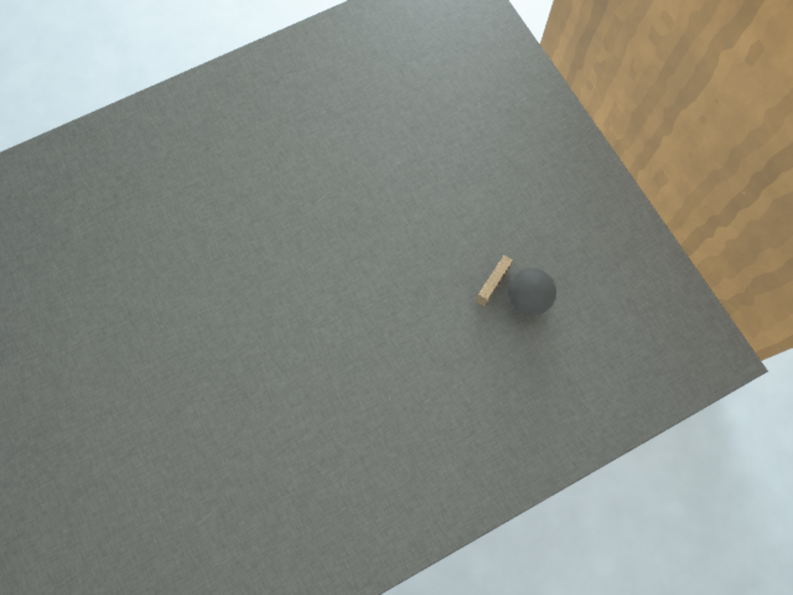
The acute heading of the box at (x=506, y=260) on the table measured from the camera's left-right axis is 57 deg.
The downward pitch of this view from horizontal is 73 deg.
